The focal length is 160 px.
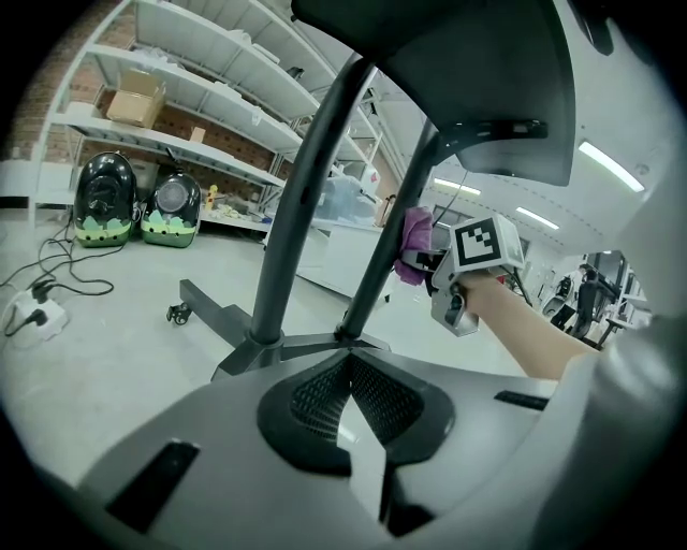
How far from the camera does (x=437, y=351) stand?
2.198ft

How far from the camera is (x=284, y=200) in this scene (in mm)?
187

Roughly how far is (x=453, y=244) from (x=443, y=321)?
11.1 cm

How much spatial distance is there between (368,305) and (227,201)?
62.69 inches

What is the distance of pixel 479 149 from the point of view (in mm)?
227

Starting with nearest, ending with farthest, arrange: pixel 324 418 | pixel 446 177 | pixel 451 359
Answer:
pixel 324 418 → pixel 451 359 → pixel 446 177

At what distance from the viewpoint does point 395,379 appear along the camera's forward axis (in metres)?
0.068

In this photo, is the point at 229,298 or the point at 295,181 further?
the point at 229,298

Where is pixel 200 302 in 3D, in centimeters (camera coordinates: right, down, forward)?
(-32.4, 7.3, 28.5)

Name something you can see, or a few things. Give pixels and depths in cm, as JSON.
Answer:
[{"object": "cloth", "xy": [413, 231], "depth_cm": 28.9}]

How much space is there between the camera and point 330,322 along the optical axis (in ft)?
2.065

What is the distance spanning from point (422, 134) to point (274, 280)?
0.403 metres

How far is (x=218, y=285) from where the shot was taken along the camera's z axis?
55.3 cm

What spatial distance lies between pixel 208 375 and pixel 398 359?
0.381 metres

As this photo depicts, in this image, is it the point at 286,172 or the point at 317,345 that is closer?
the point at 317,345

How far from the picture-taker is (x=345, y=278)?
0.822 m

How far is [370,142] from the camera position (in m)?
2.127

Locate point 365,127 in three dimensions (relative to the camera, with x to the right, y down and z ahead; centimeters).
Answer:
(26.5, -198.2, 182.6)
